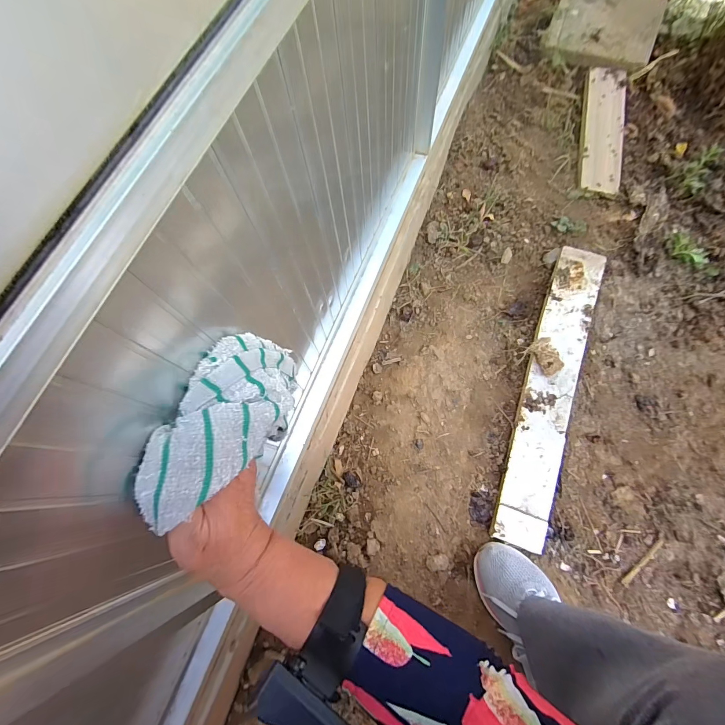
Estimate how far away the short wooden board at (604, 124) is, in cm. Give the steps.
Edges: (607, 67), (599, 193)
Physical span ≈ 27.9 cm
Span in pixels = sqrt((607 - 599)^2 + (193 - 67)^2) = 126 px
Focal length ≈ 340 px
Distance = focal length * physical span / span in pixels = 340 * 27.9 / 126 = 75.3 cm
